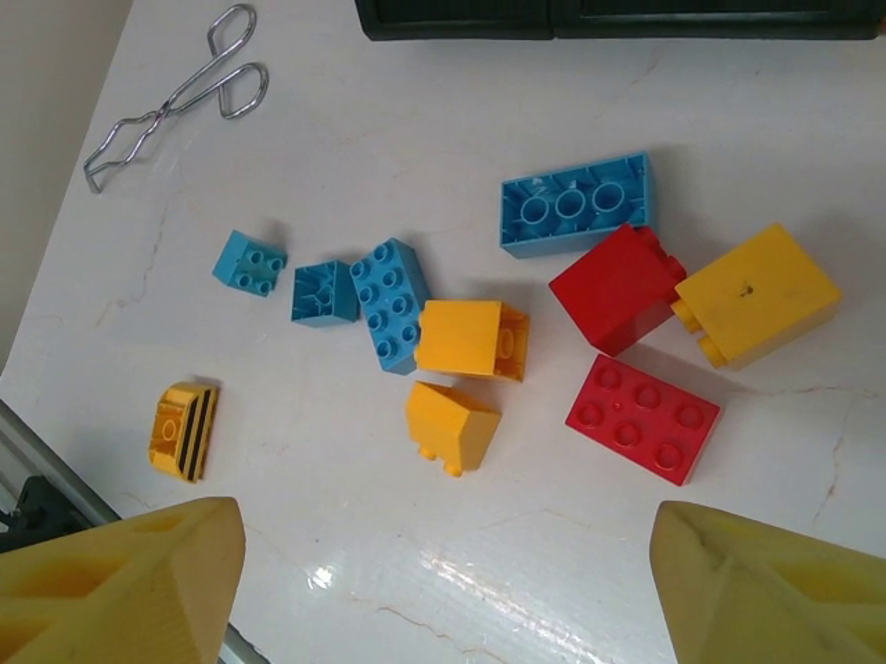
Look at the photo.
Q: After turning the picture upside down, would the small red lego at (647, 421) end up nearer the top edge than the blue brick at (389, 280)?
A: yes
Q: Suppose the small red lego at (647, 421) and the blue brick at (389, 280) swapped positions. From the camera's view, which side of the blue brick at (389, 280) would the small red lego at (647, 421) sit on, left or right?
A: left
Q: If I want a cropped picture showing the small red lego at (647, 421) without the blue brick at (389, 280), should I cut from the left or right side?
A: left
